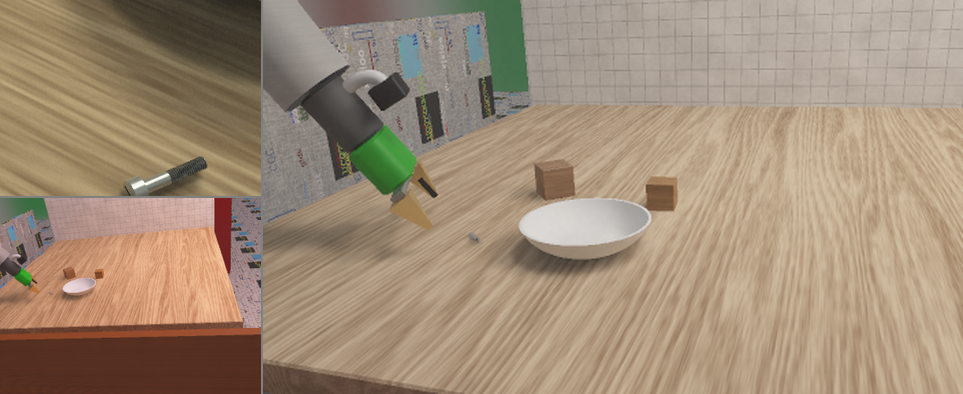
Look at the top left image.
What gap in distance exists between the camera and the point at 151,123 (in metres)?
0.167

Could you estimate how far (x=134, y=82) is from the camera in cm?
17.4

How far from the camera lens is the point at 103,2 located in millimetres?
189

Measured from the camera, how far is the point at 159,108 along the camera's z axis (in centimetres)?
17.0
